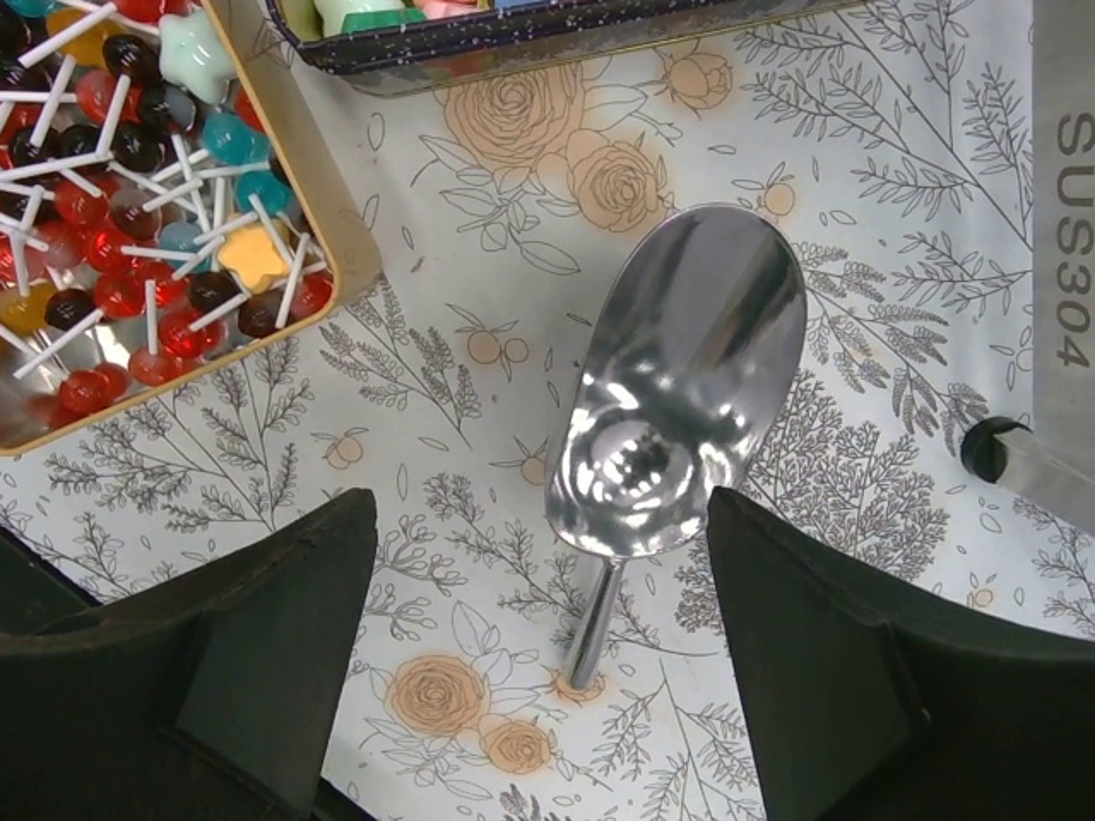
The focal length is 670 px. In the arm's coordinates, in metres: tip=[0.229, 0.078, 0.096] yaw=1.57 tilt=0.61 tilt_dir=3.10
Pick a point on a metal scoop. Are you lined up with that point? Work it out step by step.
Metal scoop: at (693, 354)
Where the gripper would land, going straight down: (537, 408)
Error right in the picture ~ 0.039 m
Error up in the picture ~ 0.029 m
Picture right, in the arm's axes = (cos(yaw), sin(yaw)) = (cos(1.57), sin(1.57)) = (0.001, 1.000)
Picture up, in the arm's axes = (-sin(yaw), cos(yaw)) = (-1.000, 0.001)
Move = error right * picture right + error up * picture up = 0.039 * (0.001, 1.000) + 0.029 * (-1.000, 0.001) = (-0.029, 0.039) m
Goal = tip + move = (0.229, 0.078) + (-0.029, 0.039) = (0.200, 0.117) m
Distance to move = sqrt((-0.029)**2 + 0.039**2) = 0.049 m
Lined up (within 0.02 m)? 0.049 >= 0.02, so no
